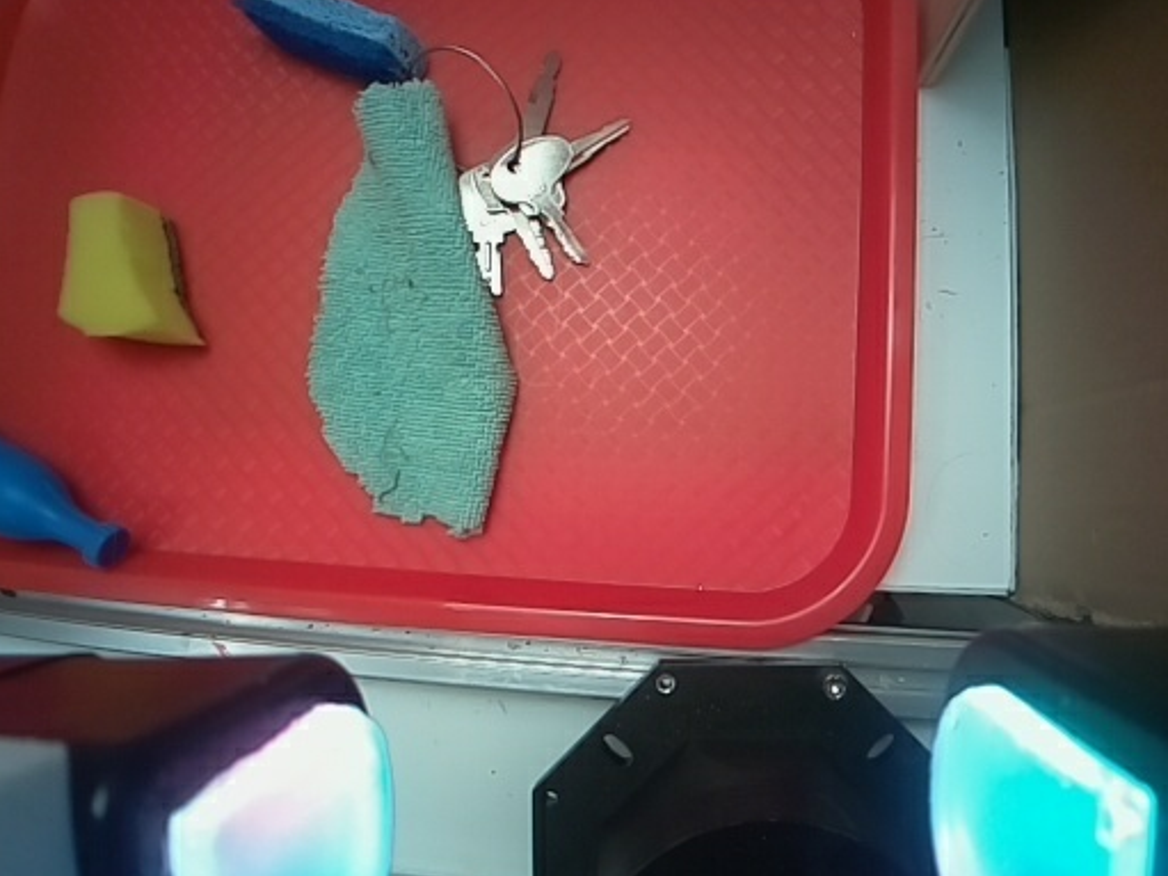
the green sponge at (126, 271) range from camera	27.2 centimeters
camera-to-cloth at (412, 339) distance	29.0 centimeters
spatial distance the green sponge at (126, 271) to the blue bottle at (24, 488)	9.3 centimeters
